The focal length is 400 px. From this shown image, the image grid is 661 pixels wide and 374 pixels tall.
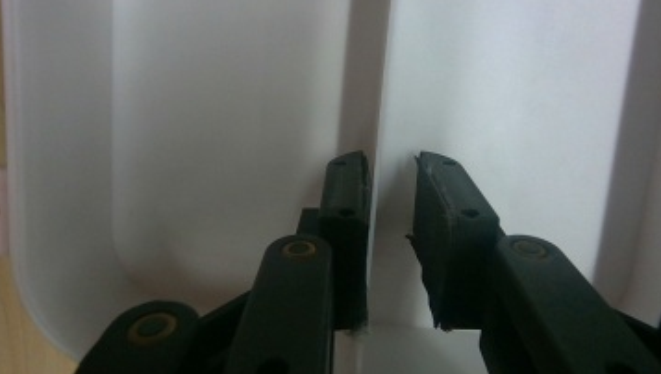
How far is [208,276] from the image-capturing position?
135 millimetres

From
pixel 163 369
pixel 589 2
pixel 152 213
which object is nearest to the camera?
pixel 163 369

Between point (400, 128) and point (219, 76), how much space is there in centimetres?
5.5

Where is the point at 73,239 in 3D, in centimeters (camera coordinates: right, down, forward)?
(-6.8, 1.4, 11.1)

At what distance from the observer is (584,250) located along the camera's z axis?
126 millimetres

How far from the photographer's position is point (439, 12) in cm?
10.7

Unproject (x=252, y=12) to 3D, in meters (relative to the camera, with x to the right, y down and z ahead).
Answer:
(-0.022, -0.049, 0.112)

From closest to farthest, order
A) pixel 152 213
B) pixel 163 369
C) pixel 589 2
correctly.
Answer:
pixel 163 369
pixel 589 2
pixel 152 213

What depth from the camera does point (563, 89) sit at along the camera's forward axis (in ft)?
0.369

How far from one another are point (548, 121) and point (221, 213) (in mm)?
104

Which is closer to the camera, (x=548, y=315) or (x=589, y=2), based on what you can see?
(x=548, y=315)

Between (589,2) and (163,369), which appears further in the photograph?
(589,2)

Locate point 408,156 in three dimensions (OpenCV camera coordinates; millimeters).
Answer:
(23, -9, 118)

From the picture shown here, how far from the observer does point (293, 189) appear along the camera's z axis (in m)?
0.125

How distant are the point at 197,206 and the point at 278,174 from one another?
0.028 meters

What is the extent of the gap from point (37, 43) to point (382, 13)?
9.5 centimetres

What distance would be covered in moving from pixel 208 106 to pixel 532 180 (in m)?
0.100

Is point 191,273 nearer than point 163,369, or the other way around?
point 163,369

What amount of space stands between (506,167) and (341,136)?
51 mm

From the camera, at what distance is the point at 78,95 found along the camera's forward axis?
106 mm

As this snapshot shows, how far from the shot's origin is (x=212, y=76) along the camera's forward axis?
0.117 m

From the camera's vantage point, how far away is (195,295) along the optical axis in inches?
5.37

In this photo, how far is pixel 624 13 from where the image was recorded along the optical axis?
106 mm
